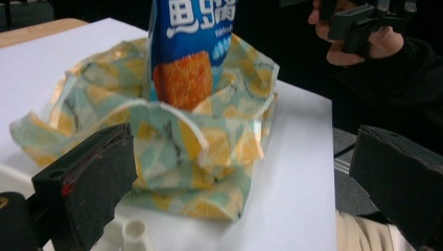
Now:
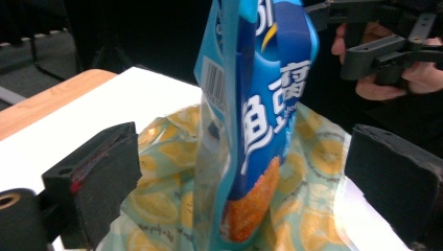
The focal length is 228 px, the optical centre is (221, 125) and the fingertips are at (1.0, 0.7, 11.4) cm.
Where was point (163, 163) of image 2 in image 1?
[125, 74]
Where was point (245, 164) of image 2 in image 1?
[170, 31]
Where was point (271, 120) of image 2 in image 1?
[197, 15]
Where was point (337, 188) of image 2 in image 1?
[264, 104]
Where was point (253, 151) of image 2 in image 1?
[180, 32]
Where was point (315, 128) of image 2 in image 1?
[252, 60]
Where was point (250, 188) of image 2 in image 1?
[178, 59]
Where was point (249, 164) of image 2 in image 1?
[175, 37]
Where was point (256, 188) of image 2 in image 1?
[185, 64]
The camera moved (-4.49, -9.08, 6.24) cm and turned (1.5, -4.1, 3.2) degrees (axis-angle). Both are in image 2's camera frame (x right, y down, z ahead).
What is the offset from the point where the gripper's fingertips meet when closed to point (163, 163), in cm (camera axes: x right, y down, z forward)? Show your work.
In image 1: (125, 74)
Lens distortion: small
Corrected for the turn = (125, 74) rotated by (-1.5, 4.1, -3.2) degrees = (142, 86)
Shift in y = 86 − 163 = -77 px
Pixels from centre = 86 − 125 = -39 px
Depth = (focal length × move down − pixels from centre × move ahead) ÷ shift = (228 × (-9.08) − (-39) × 6.24) ÷ (-77) = (-2070.24 − (-243.36)) ÷ (-77) = -1826.88 ÷ (-77) = 23.7 cm
Right of the camera = (x − centre x) × depth ÷ focal length = (163 − 221) × 23.7 ÷ 228 = -6.0 cm
Down from the camera = (y − centre y) × depth ÷ focal length = (163 − 125) × 23.7 ÷ 228 = 4.0 cm
Offset = (right, down, depth) − fingertips = (-6.0, 4.0, 23.7) − (1.0, 0.7, 11.4) = (-7.0, 3.3, 12.3) cm
If I closed now, would that point be between the fingertips? no
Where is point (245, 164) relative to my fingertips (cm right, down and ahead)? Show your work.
In image 1: (170, 31)
Lens distortion: small
Corrected for the turn = (170, 31) rotated by (-1.5, 4.1, -3.2) degrees = (182, 42)
Shift in y = 42 − 164 = -122 px
Pixels from centre = 42 − 125 = -83 px
Depth = (focal length × move down − pixels from centre × move ahead) ÷ shift = (228 × (-9.08) − (-83) × 6.24) ÷ (-122) = (-2070.24 − (-517.92)) ÷ (-122) = -1552.32 ÷ (-122) = 12.7 cm
Right of the camera = (x − centre x) × depth ÷ focal length = (245 − 221) × 12.7 ÷ 228 = 1.3 cm
Down from the camera = (y − centre y) × depth ÷ focal length = (164 − 125) × 12.7 ÷ 228 = 2.2 cm
Offset = (right, down, depth) − fingertips = (1.3, 2.2, 12.7) − (1.0, 0.7, 11.4) = (0.3, 1.5, 1.3) cm
If I closed now, would that point be between the fingertips? maybe
